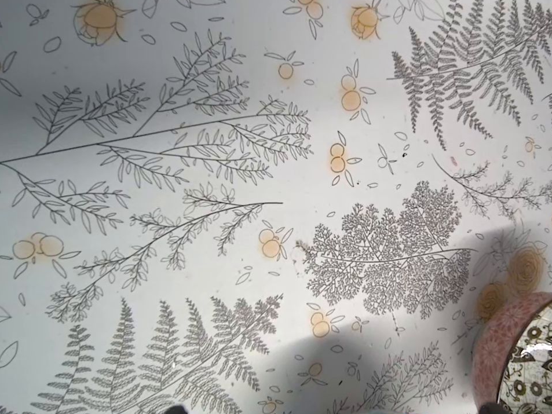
Can you tell how far the spot at (288, 235) is from the camera? Give it in cm. -> The camera is 23 cm from the spot at (288, 235).
What is the depth value of the spot at (452, 106)? Give it in cm. -> The spot at (452, 106) sits about 25 cm away.
Distance of the spot at (299, 234) from the lens? Give it in cm. -> The camera is 23 cm from the spot at (299, 234).
the depth at the spot at (221, 367)? Give it in cm. -> 23 cm.
Give me the depth of the spot at (118, 282). Give it in cm. -> 21 cm.
So how far away from us is the spot at (253, 200) in this picture? Give it in cm. -> It's about 22 cm away.
please estimate depth for the spot at (328, 219)
Give it in cm. -> Approximately 24 cm.
